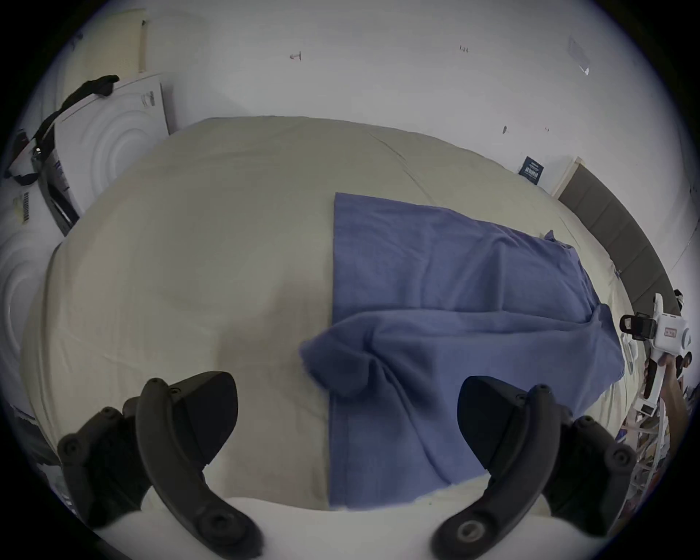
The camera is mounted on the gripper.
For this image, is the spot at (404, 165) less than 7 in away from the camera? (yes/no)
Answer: no
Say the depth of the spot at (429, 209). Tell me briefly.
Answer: The estimated depth of the spot at (429, 209) from the camera is 289 mm.
